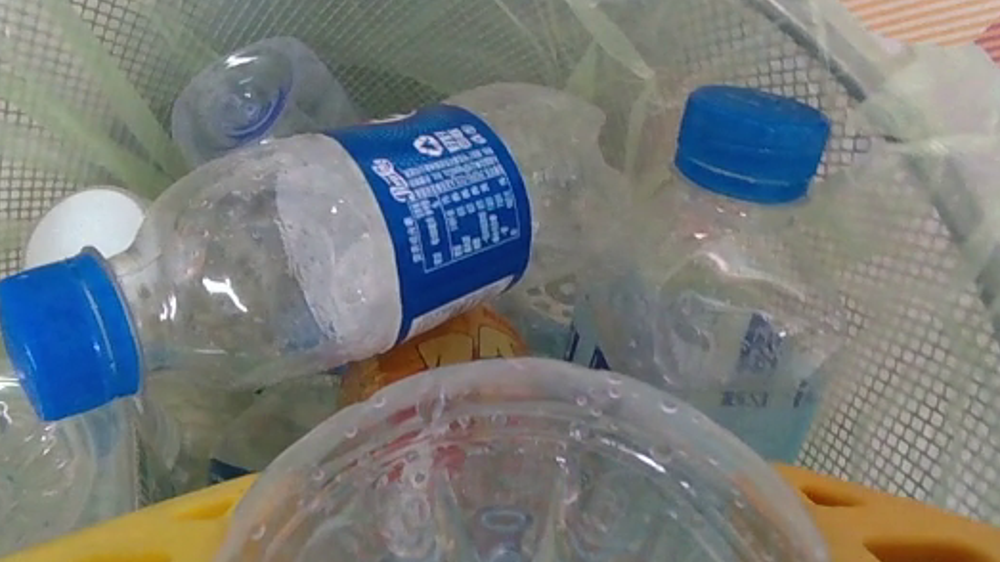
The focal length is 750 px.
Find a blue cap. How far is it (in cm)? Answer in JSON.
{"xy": [65, 327], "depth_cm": 13.8}
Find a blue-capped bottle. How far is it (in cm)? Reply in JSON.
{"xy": [708, 306], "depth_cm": 17.2}
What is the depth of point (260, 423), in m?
0.239
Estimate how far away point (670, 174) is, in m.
0.185
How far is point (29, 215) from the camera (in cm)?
20.2
